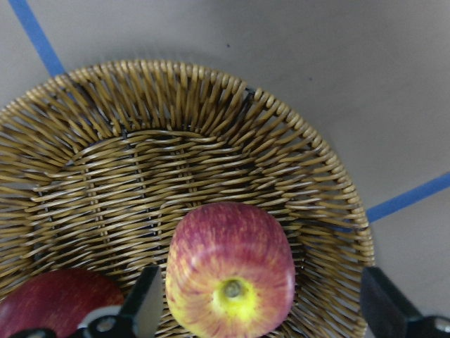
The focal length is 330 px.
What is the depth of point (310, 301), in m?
0.231
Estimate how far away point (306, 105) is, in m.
0.216
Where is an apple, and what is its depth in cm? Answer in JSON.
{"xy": [230, 276], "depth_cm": 16.5}
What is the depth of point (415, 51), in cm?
20.9
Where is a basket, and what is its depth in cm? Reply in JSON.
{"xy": [117, 147], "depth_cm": 21.1}
